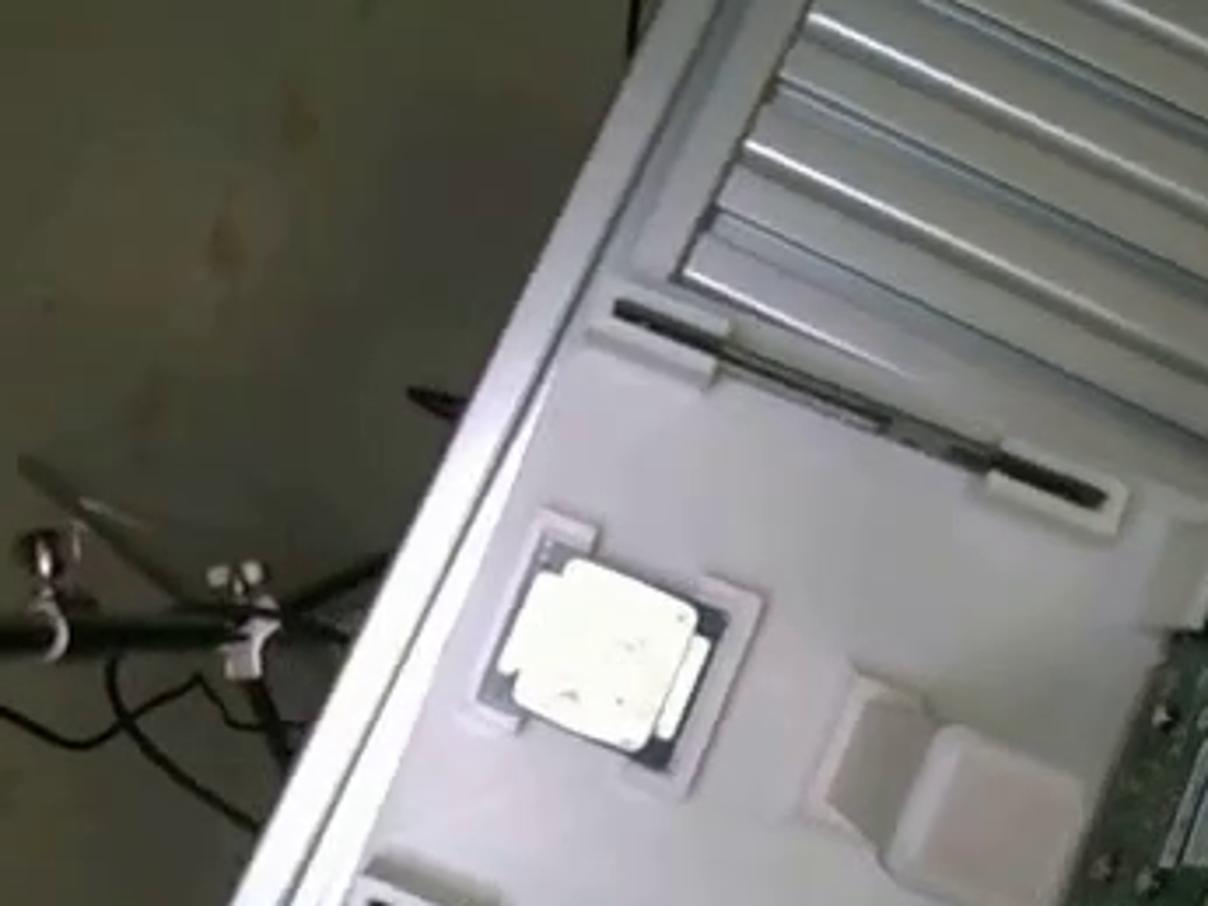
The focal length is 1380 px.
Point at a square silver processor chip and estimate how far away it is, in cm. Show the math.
Position in the image: (604, 652)
Opposite edges: (515, 619), (696, 695)
Span in pixels = sqrt((696 - 515)^2 + (695 - 619)^2) = 196 px
Actual span ≈ 5.1 cm
Depth = focal length * actual span / span in pixels = 1380 * 5.1 / 196 = 35.9 cm
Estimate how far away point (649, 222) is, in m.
0.39
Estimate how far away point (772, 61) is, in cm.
38.3
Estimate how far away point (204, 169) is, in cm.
127.8
